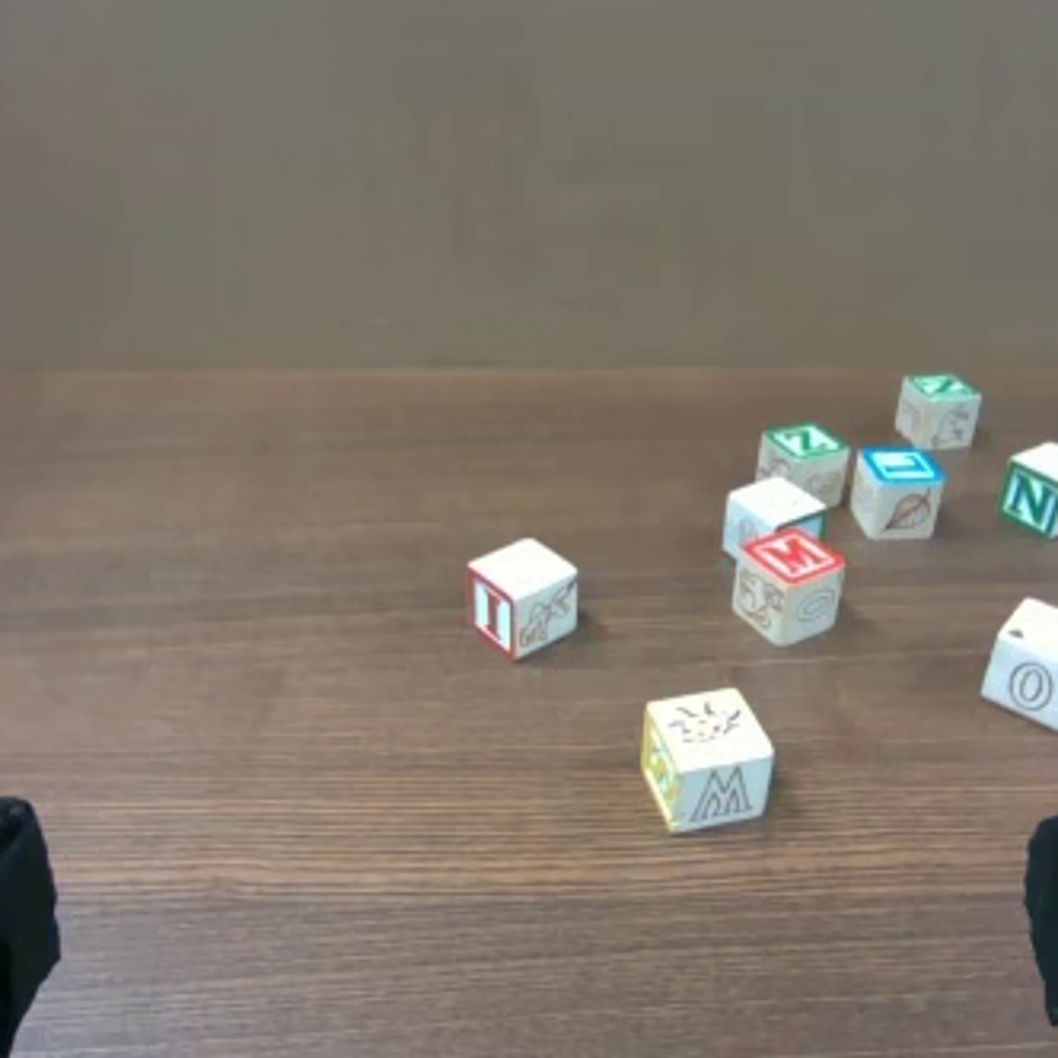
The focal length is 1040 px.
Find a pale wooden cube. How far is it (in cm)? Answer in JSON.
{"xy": [709, 756], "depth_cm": 30.6}
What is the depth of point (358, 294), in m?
0.601
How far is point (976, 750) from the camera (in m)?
0.349
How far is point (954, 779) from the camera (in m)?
0.337
